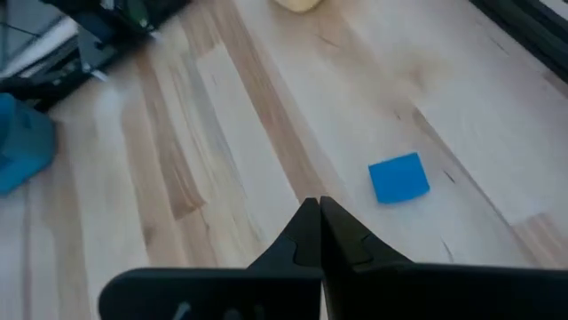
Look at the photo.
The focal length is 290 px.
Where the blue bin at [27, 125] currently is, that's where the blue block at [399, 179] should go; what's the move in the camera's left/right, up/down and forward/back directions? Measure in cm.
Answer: 44.1 cm left; 6.3 cm up; 16.7 cm forward
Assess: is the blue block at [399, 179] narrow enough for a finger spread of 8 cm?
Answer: Yes
